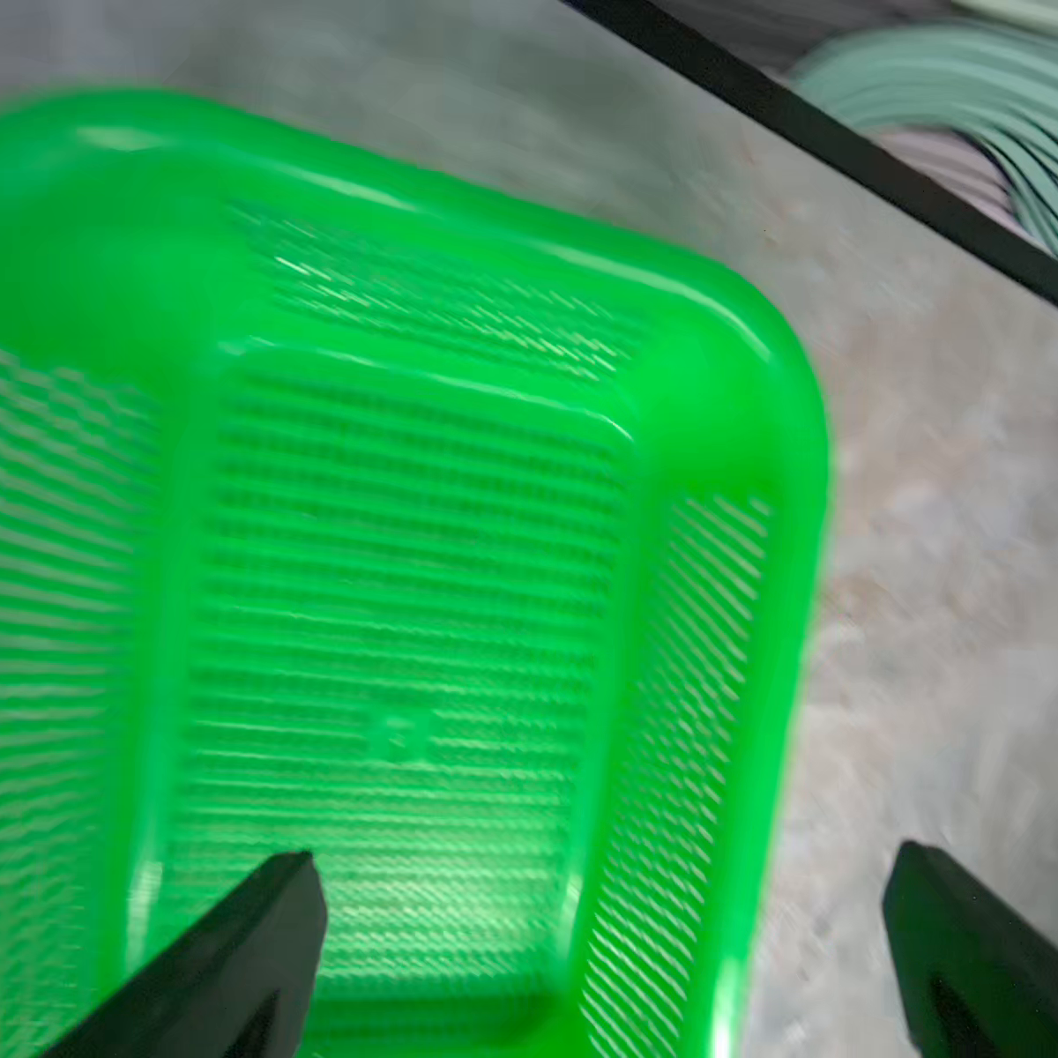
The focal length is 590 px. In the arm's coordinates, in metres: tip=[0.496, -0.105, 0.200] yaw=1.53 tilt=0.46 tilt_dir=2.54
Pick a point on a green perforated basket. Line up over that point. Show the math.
Green perforated basket: at (333, 472)
Going straight down, the gripper lands at: (502, 623)
Offset right in the image ≈ -0.067 m
Offset up in the image ≈ 0.063 m
Image right, in the arm's axes = (cos(yaw), sin(yaw)) = (cos(1.53), sin(1.53)) = (0.041, 0.999)
Image up, in the arm's axes = (-sin(yaw), cos(yaw)) = (-0.999, 0.041)
Move = offset right × image right + offset up × image up = -0.067 × (0.041, 0.999) + 0.063 × (-0.999, 0.041) = (-0.066, -0.064) m
Goal = tip + move = (0.496, -0.105) + (-0.066, -0.064) = (0.430, -0.169) m
Distance to move = √((-0.066)² + (-0.064)²) = 0.092 m
Already lined up (within 0.02 m)? 0.092 ≥ 0.02, so no
